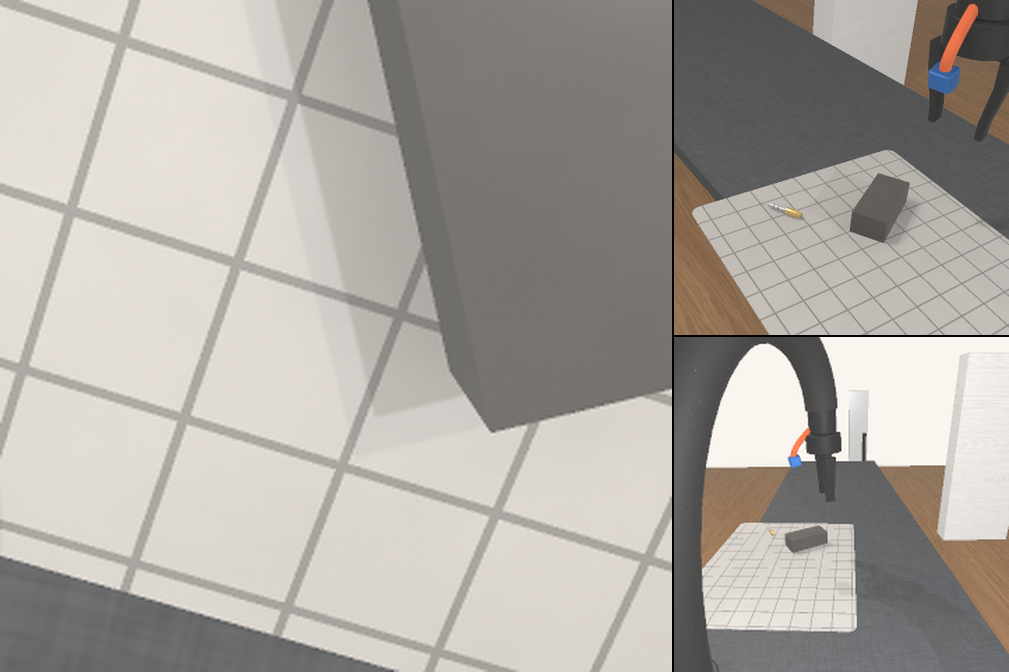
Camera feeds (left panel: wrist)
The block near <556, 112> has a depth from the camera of 8.5 in.
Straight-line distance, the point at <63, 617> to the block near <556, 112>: 6.6 in.
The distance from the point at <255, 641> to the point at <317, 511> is 1.5 in.
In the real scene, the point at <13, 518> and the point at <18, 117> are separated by 3.8 in, point to point.
